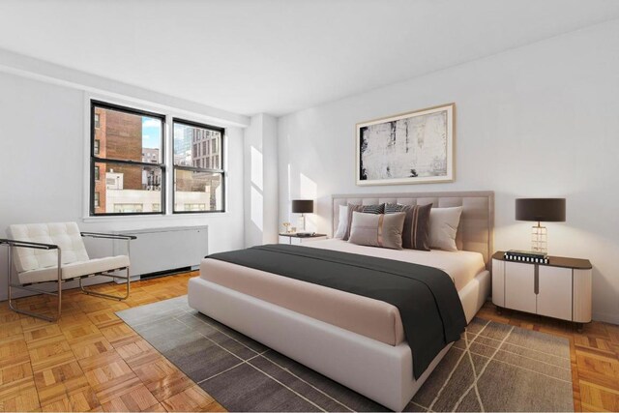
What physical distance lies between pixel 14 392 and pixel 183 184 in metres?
3.70

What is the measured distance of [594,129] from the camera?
2.77 meters

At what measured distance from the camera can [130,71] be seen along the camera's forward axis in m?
3.69

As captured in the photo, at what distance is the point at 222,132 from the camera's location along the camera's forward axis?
5656mm

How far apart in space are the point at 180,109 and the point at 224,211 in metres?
1.94

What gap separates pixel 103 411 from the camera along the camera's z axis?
1.59m

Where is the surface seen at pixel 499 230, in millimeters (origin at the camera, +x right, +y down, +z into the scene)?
(2122, 270, 3271)

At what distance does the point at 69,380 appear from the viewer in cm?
187

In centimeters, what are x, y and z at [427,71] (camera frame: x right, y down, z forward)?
(149, -171, 369)

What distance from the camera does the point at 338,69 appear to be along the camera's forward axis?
3658 mm

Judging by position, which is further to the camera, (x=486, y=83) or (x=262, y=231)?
(x=262, y=231)

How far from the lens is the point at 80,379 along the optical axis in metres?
1.88

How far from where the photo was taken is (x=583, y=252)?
2.83 metres

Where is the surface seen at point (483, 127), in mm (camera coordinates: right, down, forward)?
(2000, -914, 3375)

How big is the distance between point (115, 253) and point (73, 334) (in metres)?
1.78

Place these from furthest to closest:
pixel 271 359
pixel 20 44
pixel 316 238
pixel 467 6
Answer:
pixel 316 238, pixel 20 44, pixel 467 6, pixel 271 359

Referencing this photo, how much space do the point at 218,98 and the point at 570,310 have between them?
502 cm

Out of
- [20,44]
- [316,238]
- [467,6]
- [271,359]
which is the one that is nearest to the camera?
[271,359]

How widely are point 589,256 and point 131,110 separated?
5958mm

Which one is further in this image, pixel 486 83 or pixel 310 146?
pixel 310 146

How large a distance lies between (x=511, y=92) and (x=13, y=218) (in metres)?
5.83

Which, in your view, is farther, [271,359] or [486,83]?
[486,83]

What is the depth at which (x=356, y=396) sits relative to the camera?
5.61 ft
